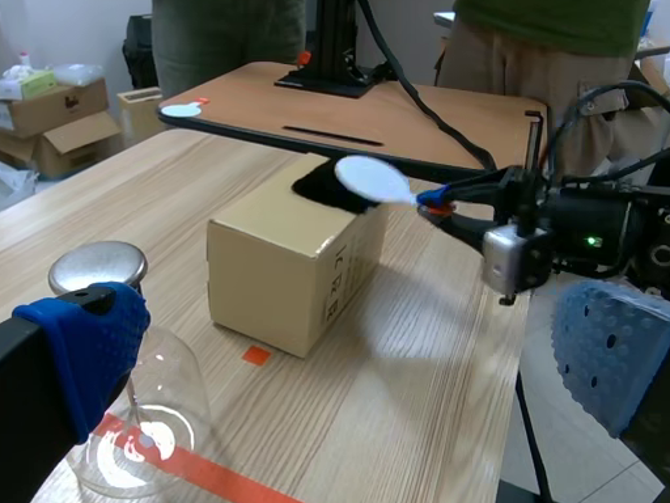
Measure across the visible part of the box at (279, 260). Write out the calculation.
Real span ≈ 13.7 cm
Endpoints: (226, 326), (325, 205)
Span in the image = √((325 - 226)² + (326 - 205)²) = 156 px
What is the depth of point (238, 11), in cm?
121.4
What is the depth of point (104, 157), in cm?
229.9
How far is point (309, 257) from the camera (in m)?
0.381
